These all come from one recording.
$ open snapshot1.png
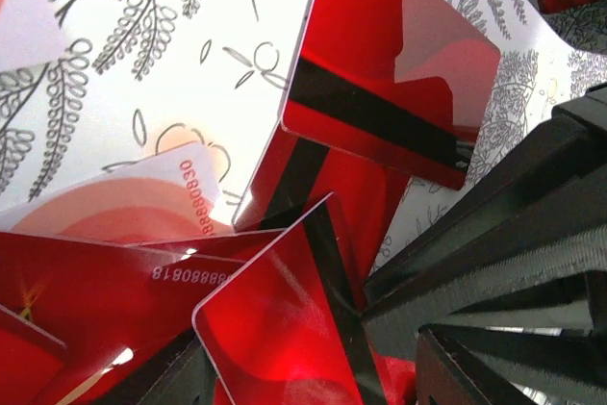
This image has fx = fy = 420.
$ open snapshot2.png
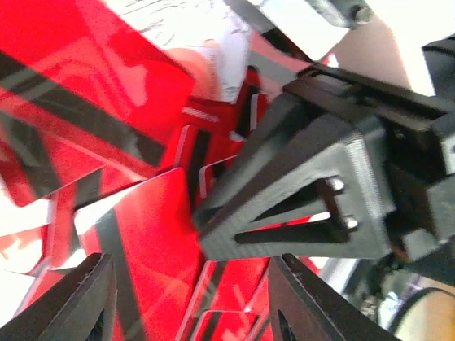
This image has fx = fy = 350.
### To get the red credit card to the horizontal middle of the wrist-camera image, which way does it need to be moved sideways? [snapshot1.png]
Left.

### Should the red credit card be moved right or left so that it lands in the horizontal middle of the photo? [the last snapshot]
Right.

